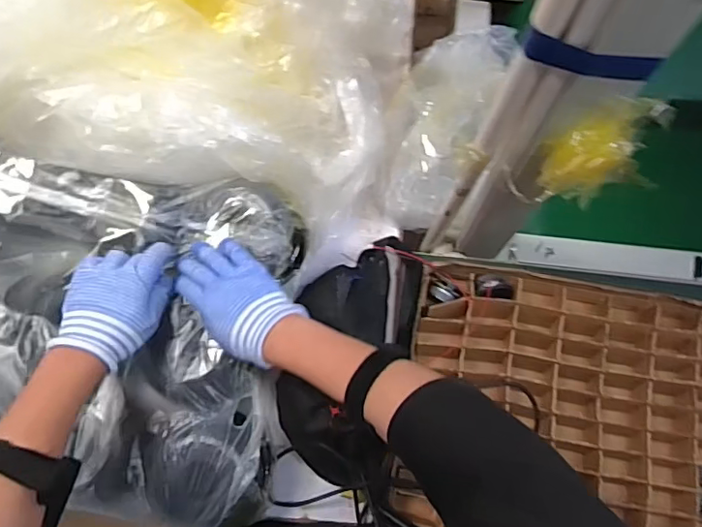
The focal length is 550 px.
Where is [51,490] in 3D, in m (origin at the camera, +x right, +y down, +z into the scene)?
(-0.259, 0.198, 0.475)

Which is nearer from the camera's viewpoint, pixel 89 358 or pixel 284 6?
pixel 89 358

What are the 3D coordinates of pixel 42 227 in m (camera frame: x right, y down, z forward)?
(-0.329, -0.038, 0.599)

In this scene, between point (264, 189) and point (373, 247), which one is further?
point (373, 247)

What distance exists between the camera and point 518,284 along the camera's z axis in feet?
2.145

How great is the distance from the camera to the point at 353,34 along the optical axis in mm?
708

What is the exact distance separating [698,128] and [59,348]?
1.161 meters

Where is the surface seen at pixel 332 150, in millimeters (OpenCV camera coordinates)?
(-21, -135, 669)

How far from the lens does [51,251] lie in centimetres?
59.2

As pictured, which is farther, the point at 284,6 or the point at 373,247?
the point at 373,247

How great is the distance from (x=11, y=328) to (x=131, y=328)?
5.85 inches

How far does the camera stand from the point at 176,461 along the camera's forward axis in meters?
0.546

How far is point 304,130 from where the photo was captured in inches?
25.96

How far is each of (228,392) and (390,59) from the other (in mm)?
508

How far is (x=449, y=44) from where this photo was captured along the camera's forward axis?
793 millimetres

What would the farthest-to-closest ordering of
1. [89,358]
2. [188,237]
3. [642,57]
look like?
[188,237], [89,358], [642,57]

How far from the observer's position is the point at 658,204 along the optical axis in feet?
4.034

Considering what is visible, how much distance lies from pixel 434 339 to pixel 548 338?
0.133 metres

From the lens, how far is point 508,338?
25.70 inches

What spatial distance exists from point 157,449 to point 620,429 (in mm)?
516

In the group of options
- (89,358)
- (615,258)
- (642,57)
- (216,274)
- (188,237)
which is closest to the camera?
(642,57)

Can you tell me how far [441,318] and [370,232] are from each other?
0.486 ft

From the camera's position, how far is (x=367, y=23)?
28.21 inches
